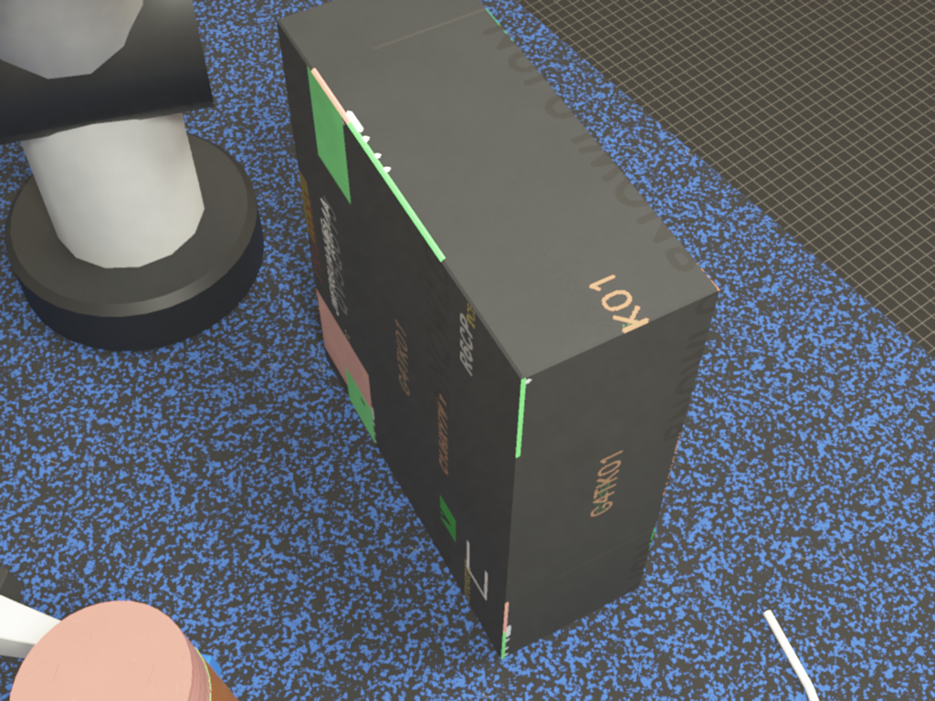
Which is the more distant of the box near (492, 303) and the spot at pixel (86, 198)? the spot at pixel (86, 198)
depth from camera for the spot at pixel (281, 253) ~0.636 m
How much distance separates the camera from the spot at pixel (121, 281)? ~0.581 m
how far away is the spot at pixel (151, 183) from the camera in this shot ~0.551 m
